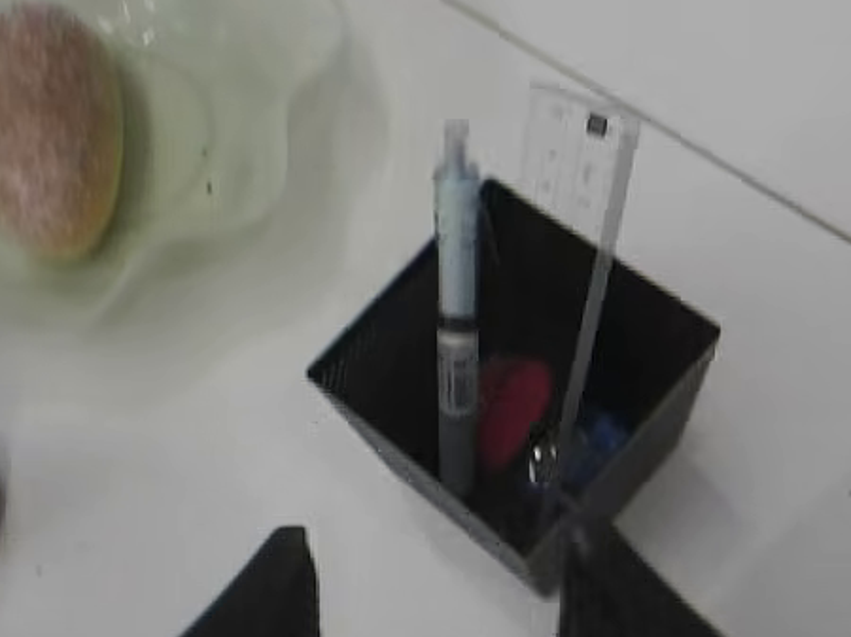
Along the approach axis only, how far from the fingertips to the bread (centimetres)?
24 centimeters
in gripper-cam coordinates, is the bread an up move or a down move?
Up
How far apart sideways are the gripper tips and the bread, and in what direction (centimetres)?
Left: 14 centimeters
